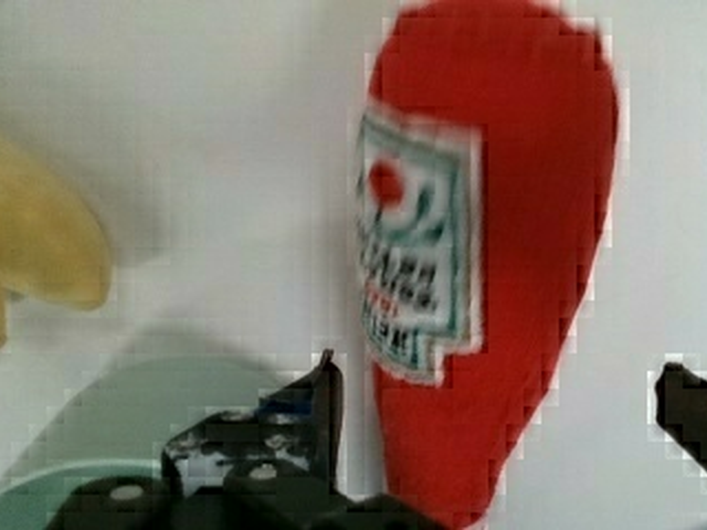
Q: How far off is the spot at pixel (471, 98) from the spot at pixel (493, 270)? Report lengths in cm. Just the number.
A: 4.3
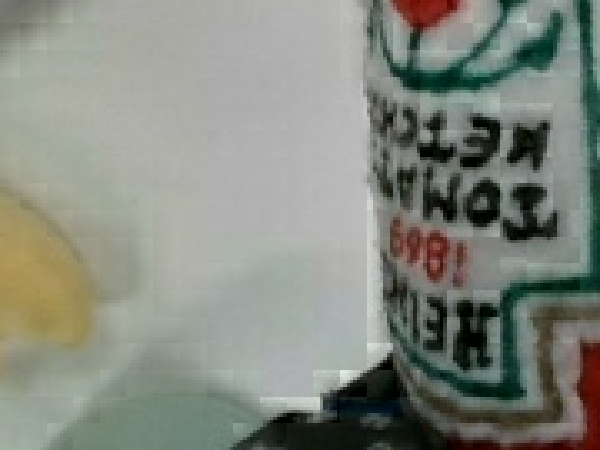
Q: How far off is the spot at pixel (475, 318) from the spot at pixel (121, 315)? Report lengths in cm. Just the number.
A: 24.0
